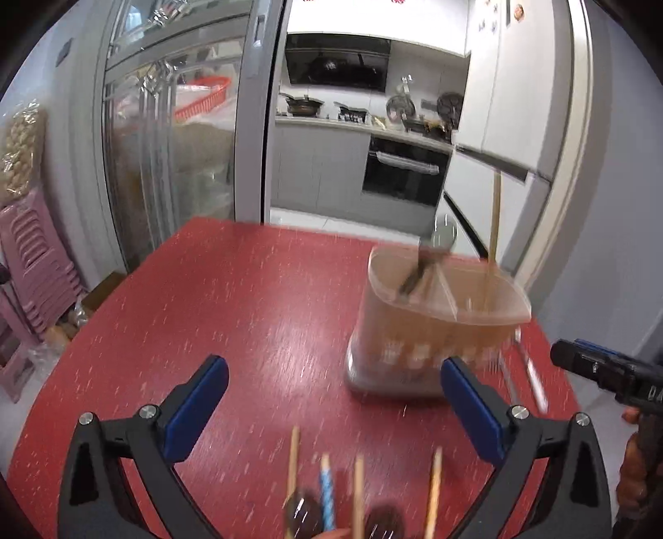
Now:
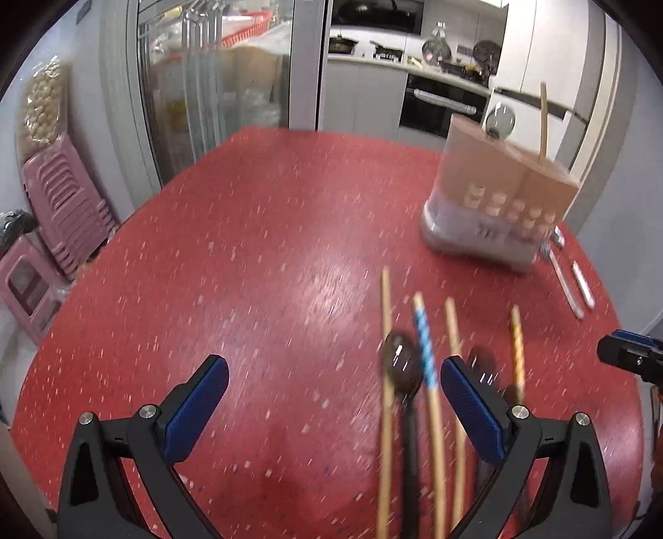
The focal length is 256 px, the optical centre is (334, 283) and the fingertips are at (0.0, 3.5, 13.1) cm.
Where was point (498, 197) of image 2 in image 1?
[422, 347]
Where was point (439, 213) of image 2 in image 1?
[358, 362]
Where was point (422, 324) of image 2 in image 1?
[326, 484]
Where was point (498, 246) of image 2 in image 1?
[426, 387]
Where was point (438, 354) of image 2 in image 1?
[340, 510]
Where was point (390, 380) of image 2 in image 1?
[291, 531]
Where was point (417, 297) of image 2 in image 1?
[324, 458]
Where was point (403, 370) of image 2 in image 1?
[303, 524]
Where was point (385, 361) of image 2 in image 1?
[288, 514]
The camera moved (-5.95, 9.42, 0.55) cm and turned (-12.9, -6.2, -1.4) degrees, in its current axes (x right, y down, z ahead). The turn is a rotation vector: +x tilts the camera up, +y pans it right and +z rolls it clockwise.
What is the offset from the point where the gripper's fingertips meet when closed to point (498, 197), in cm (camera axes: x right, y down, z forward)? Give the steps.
Same point in image 1: (422, 347)
Lens distortion: too large to triangulate
Depth by eye ≈ 19.2 cm
Right of the camera ≈ 15.2 cm
Down from the camera ≈ -8.0 cm
From the fingertips = (right, down, depth) − fingertips = (15.2, -8.0, 19.2) − (0.0, 3.5, 13.1) = (15.2, -11.5, 6.1) cm
Between the fingers? no
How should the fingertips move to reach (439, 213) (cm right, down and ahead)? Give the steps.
Same point in image 1: (358, 362)
Lens distortion: too large to triangulate
Depth by eye ≈ 23.9 cm
Right of the camera ≈ 10.7 cm
Down from the camera ≈ -7.1 cm
From the fingertips = (right, down, depth) − fingertips = (10.7, -7.1, 23.9) − (0.0, 3.5, 13.1) = (10.7, -10.6, 10.8) cm
Between the fingers? no
